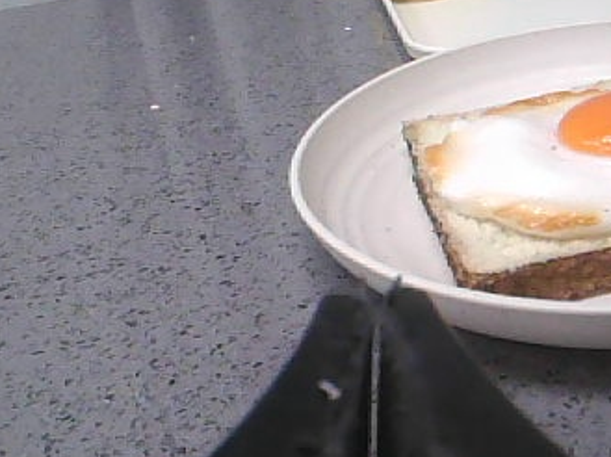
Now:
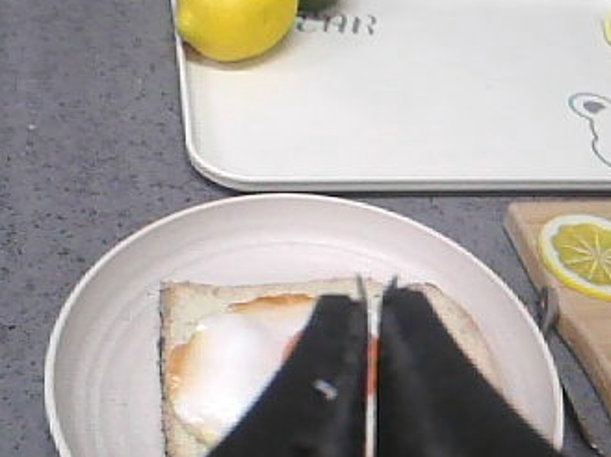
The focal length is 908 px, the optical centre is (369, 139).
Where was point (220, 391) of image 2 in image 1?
[491, 167]
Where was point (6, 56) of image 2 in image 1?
[218, 40]
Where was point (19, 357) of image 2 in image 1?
[269, 222]
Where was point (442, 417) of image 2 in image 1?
on the gripper
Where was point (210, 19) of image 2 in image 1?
out of view
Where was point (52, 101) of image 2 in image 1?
[267, 56]
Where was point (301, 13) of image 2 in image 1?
out of view
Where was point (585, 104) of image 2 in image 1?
out of view
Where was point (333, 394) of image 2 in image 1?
on the gripper
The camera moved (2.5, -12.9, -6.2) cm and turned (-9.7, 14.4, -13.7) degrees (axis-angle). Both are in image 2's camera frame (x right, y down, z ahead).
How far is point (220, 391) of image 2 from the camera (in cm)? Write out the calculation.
Match in image 1: (491, 167)
Lens distortion: small
Without the rotation = (491, 167) rotated by (9.7, -14.4, 13.7) degrees = (272, 14)
Shift in y = 14 - 391 = -377 px
Pixels from centre = 14 - 139 = -125 px
Depth = (focal length · move down - pixels from centre · move ahead) / shift = (908 · (-12.9) - (-125) · (-6.2)) / (-377) = (-11713.2 - 775) / (-377) = -12488.2 / (-377) = 33.1 cm
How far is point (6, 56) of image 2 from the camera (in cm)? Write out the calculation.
Match in image 1: (218, 40)
Lens distortion: small
Without the rotation = (218, 40) rotated by (9.7, -14.4, 13.7) degrees = (10, -200)
Shift in y = -200 - 56 = -256 px
Pixels from centre = -200 - 139 = -339 px
Depth = (focal length · move down - pixels from centre · move ahead) / shift = (908 · (-12.9) - (-339) · (-6.2)) / (-256) = (-11713.2 - 2101.8) / (-256) = -13815 / (-256) = 54.0 cm
